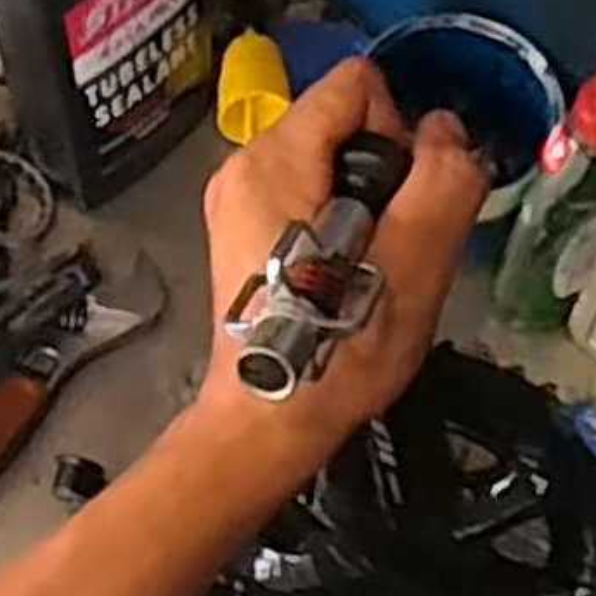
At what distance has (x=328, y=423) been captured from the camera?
1.288 feet

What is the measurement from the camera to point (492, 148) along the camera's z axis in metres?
0.709

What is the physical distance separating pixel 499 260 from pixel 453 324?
0.049 m

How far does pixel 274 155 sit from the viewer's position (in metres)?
0.393

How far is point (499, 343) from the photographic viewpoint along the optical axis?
690 mm

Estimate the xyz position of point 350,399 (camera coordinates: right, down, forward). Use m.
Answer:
(0.016, 0.030, 0.391)

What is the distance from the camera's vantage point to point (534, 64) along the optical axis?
651mm

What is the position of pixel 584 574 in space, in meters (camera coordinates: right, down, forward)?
(0.110, 0.106, 0.504)

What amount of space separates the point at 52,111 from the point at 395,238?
0.297 metres

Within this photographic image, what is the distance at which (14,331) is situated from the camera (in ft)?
2.053

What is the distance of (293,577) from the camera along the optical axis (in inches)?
21.22

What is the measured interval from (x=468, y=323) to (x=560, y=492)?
0.201m

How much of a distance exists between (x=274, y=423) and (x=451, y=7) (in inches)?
13.02

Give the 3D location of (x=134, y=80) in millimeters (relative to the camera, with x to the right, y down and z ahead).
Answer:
(-81, -107, 645)

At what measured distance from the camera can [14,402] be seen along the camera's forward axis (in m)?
0.625

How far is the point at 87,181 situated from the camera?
0.675m

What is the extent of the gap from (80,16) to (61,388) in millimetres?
187
